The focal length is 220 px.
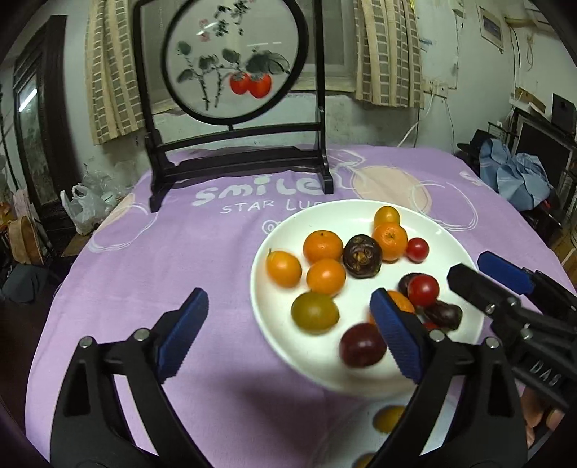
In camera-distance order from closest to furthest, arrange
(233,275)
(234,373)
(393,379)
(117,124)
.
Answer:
1. (393,379)
2. (234,373)
3. (233,275)
4. (117,124)

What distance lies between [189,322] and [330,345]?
135 millimetres

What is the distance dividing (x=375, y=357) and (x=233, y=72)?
43.3 cm

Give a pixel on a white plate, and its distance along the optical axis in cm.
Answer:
(274,288), 21.9 cm

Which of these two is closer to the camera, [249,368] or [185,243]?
[249,368]

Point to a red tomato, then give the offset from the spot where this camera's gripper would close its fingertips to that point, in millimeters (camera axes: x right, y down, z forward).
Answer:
(423, 290), offset (116, 19, 30)

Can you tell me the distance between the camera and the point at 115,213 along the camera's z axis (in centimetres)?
35.6

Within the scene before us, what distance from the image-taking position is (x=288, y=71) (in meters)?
0.285

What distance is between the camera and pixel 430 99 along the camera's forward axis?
33.19 inches

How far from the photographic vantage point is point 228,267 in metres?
0.258

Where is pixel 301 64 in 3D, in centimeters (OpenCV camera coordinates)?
(2.0, -25.2, 27.2)

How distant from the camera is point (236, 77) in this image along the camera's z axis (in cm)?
31.0

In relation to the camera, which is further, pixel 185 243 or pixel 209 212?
pixel 209 212

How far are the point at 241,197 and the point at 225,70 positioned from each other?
235 mm

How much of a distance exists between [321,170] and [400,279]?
264 millimetres

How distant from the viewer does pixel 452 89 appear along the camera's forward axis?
79.4cm

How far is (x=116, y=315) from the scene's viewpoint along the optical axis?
0.628ft

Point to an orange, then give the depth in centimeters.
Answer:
(284,268), 21.0 centimeters

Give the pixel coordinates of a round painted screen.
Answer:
(234,65)

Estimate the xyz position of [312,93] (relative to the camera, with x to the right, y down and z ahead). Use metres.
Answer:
(0.109, -0.612, 0.870)

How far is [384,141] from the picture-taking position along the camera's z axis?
1009mm
